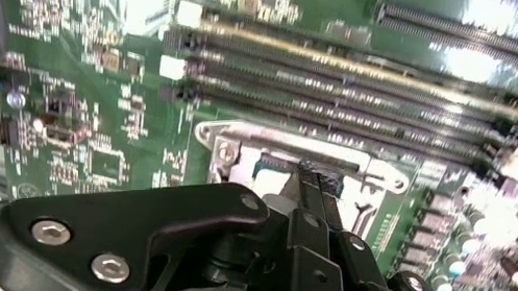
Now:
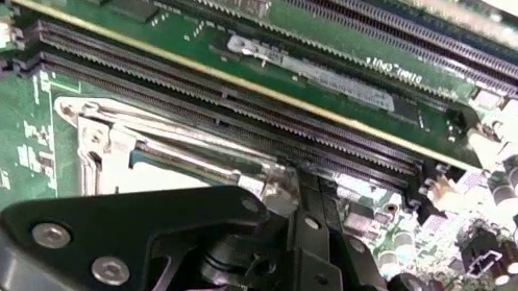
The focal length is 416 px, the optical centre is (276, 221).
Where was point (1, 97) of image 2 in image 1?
[150, 130]
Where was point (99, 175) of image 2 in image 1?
hidden
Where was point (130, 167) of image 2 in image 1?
[253, 176]
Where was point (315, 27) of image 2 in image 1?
[404, 47]
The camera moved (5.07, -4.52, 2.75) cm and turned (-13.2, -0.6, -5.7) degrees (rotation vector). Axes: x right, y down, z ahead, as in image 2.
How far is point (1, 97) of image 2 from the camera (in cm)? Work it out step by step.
In image 1: (150, 130)
Lens distortion: small
With the camera's turn undone = (150, 130) rotated by (13.2, 0.6, 5.7) degrees = (160, 9)
Disparity in x = 160 - 1 = 159 px
Pixels from centre = 160 - 276 = -116 px
Depth = (focal length * move right - pixels from centre * move ahead) / disparity = (416 * 5.07 - (-116) * 2.75) / 159 = (2109.12 - (-319)) / 159 = 2428.12 / 159 = 15.3 cm
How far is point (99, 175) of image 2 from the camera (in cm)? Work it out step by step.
In image 1: hidden, so can't triangulate
Depth ≈ 16.2 cm
